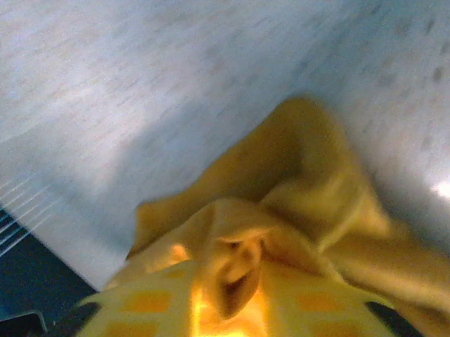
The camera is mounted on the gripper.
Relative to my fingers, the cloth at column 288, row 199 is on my right.
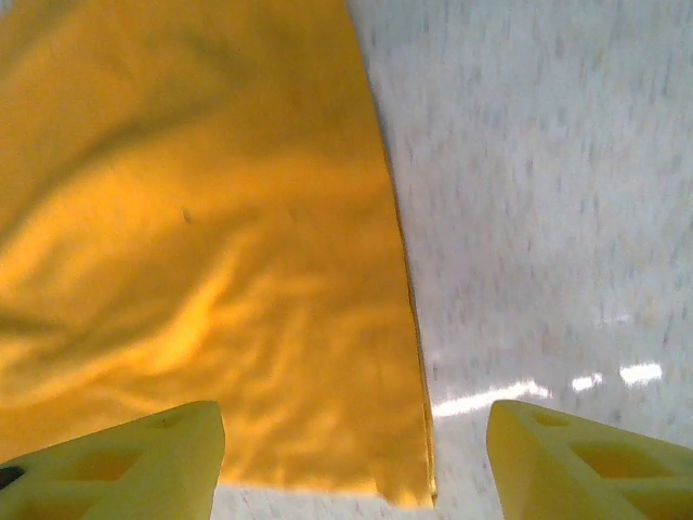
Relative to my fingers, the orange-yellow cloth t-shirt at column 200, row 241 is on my left.
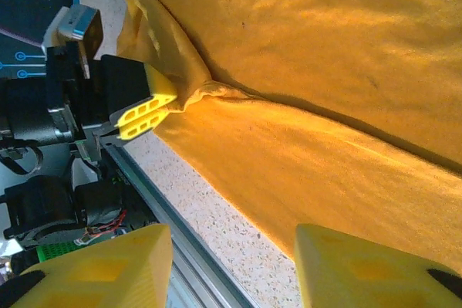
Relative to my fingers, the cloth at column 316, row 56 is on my right.
